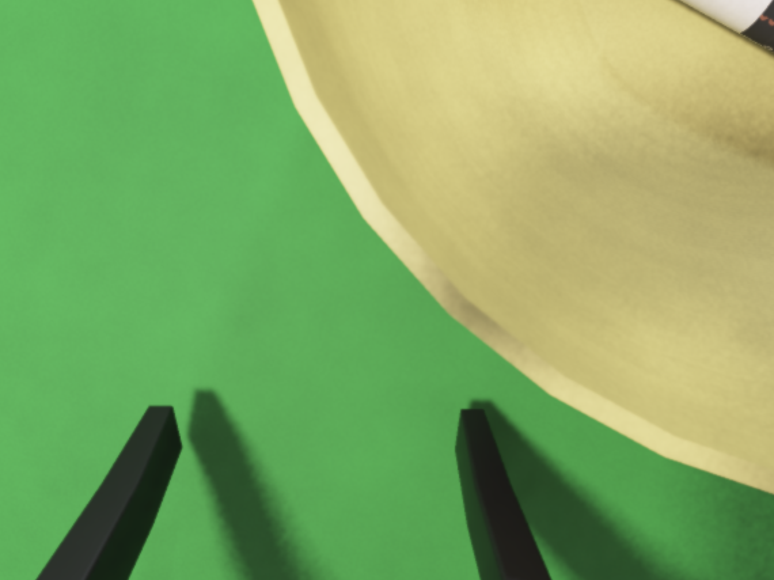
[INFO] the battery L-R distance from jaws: 8.4 centimetres right.
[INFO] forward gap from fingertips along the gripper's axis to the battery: 2.9 centimetres.
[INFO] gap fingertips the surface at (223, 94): 7.9 centimetres.
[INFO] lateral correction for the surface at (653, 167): Right.
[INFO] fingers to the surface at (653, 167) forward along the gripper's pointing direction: 2.3 centimetres.
